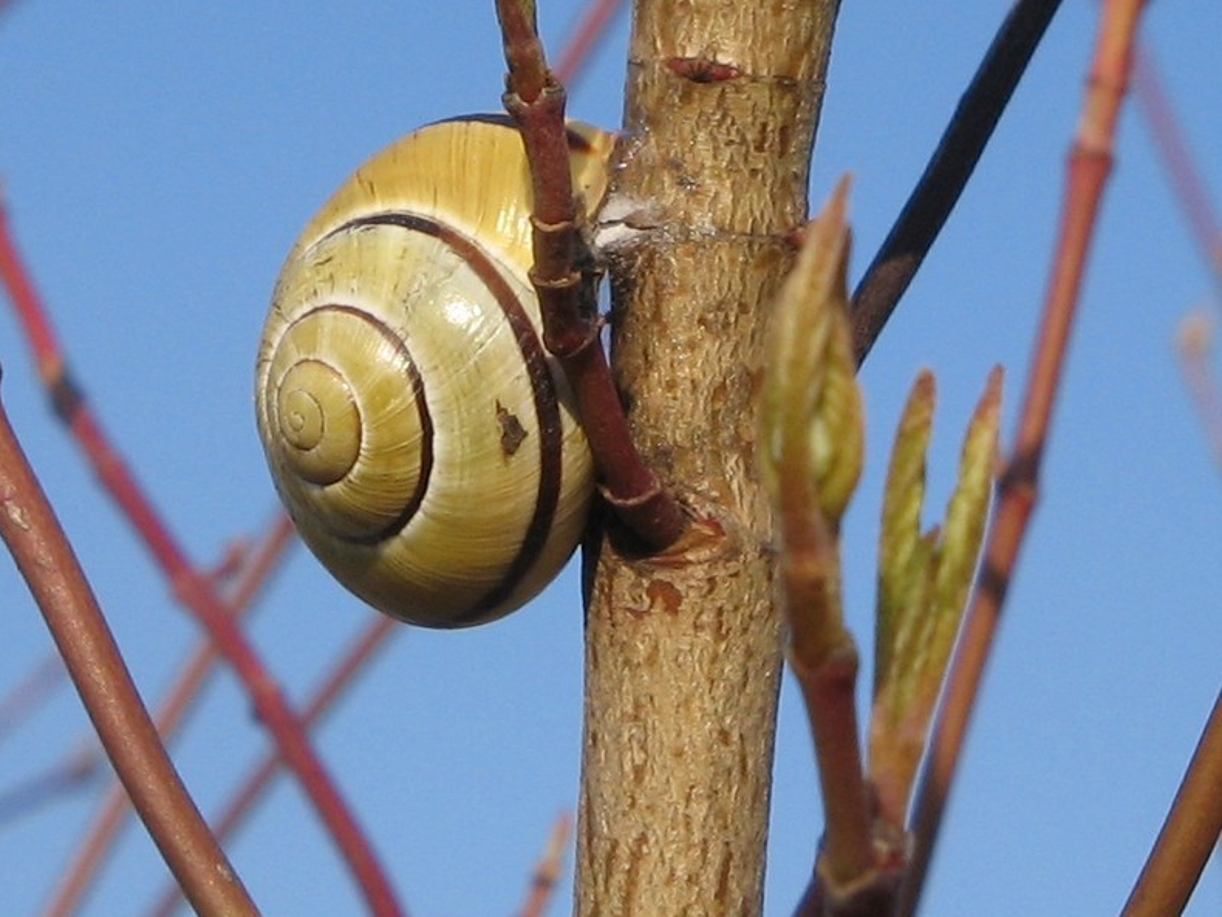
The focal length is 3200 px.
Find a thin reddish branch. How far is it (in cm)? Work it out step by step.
Pixel: (582, 323)
Edge pixels: (512, 45), (647, 551)
Span in the image = √((647 − 512)² + (551 − 45)²) = 524 px
Actual span ≈ 2.0 cm
Distance = focal length × actual span ÷ span in the image = 3200 × 2.0 ÷ 524 = 12.2 cm
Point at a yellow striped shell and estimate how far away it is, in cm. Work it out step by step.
Pixel: (427, 382)
Edge pixels: (427, 127), (427, 623)
Span in the image = 623 − 127 = 496 px
Actual span ≈ 2.3 cm
Distance = focal length × actual span ÷ span in the image = 3200 × 2.3 ÷ 496 = 14.8 cm
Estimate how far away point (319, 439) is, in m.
0.15
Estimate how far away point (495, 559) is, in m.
0.15
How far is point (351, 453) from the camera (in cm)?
15.0
